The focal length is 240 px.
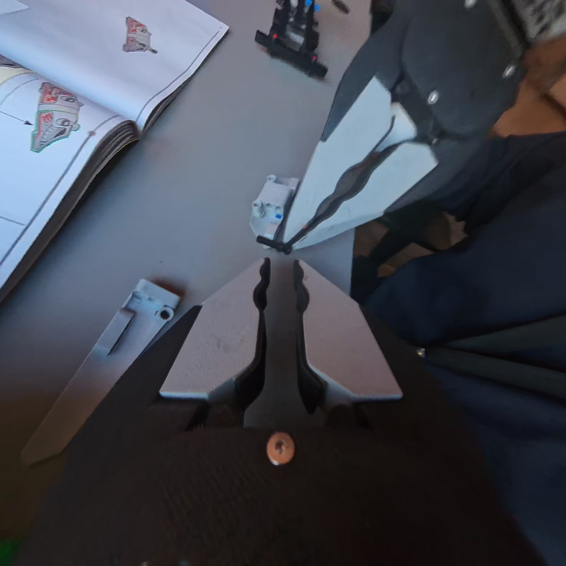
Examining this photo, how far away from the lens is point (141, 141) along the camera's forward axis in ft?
0.570

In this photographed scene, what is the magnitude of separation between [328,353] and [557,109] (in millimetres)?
6095

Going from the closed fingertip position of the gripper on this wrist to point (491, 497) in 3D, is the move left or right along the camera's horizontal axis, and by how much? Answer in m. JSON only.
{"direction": "right", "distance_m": 0.041}

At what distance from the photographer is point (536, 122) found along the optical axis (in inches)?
124.17

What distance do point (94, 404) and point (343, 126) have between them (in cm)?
19.2

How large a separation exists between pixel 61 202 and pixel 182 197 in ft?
0.217

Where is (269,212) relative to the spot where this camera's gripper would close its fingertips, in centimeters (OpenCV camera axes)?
(-1.0, -4.2, 3.8)

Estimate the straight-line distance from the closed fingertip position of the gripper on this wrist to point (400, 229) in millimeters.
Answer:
310

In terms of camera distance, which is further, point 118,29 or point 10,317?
point 118,29

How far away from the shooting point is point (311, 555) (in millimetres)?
38

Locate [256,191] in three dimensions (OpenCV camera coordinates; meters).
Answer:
(-0.022, -0.076, 0.198)

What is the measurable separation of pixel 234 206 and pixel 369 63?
11.7cm

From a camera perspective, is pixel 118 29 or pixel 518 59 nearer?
pixel 518 59

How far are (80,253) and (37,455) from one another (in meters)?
0.096

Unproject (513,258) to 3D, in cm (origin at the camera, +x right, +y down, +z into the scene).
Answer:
(19.4, -2.0, 20.0)

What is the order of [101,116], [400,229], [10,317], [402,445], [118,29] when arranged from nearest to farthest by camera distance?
[402,445] < [10,317] < [101,116] < [118,29] < [400,229]

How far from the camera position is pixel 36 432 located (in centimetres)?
10.3

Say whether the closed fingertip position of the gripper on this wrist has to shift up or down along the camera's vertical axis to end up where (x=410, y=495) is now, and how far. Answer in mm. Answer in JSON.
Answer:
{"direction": "down", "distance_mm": 54}

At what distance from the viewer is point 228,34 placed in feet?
0.847

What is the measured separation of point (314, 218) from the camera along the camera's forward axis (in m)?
0.149

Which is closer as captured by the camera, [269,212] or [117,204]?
[117,204]

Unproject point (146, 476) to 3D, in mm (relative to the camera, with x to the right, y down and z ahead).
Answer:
(-26, 37, 46)

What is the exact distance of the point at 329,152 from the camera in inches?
5.40

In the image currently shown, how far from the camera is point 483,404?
17.3 cm

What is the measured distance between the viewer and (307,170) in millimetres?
143

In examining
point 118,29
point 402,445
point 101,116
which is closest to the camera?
point 402,445

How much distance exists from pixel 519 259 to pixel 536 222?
0.038m
